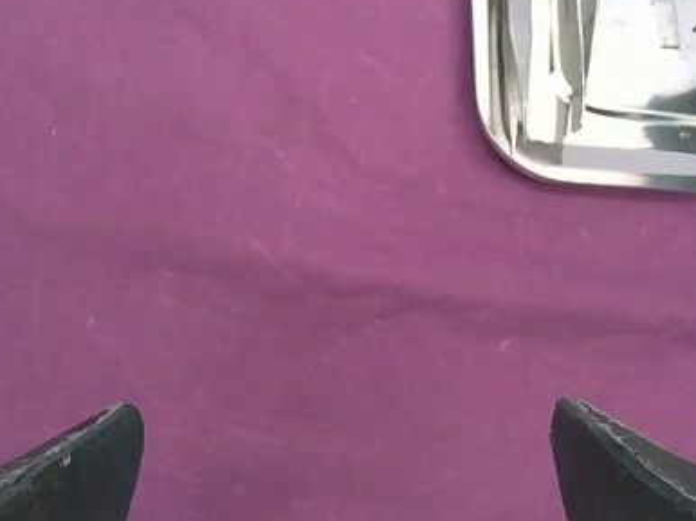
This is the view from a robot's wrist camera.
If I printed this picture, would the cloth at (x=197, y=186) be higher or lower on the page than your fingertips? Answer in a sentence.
The cloth at (x=197, y=186) is higher in the picture.
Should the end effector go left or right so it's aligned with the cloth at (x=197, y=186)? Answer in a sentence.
From the hand's current position, the cloth at (x=197, y=186) is to the left.
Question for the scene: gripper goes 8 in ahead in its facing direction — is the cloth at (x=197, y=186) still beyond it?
No.
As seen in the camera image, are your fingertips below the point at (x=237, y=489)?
No.
